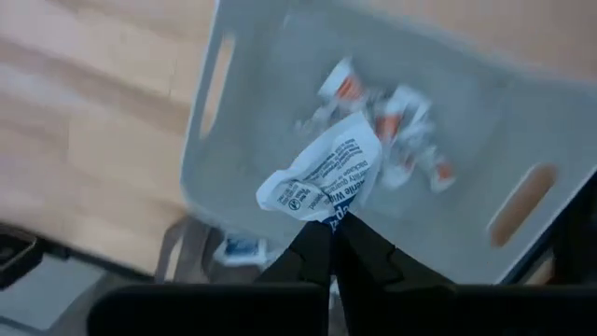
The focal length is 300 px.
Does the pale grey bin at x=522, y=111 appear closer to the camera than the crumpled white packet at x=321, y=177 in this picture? no
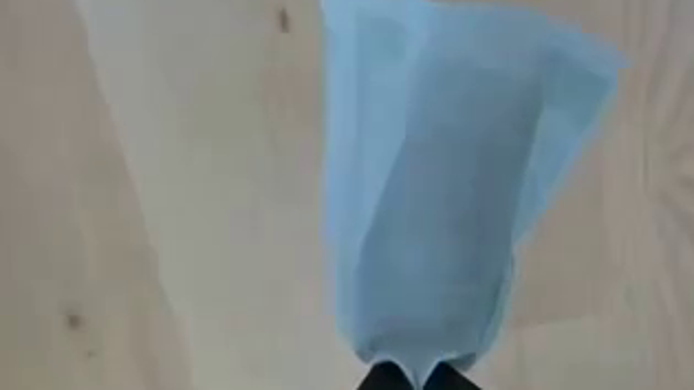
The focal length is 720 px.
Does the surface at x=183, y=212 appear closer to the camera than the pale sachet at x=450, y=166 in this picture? no
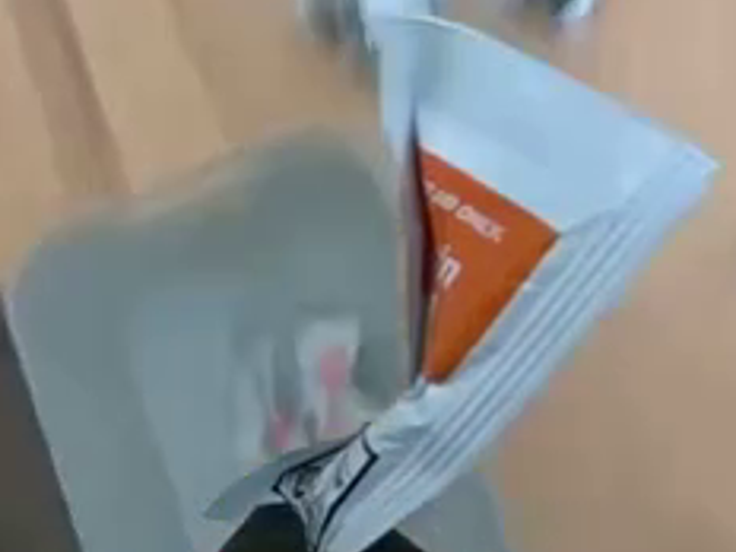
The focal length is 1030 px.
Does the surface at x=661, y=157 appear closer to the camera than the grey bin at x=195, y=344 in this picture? yes
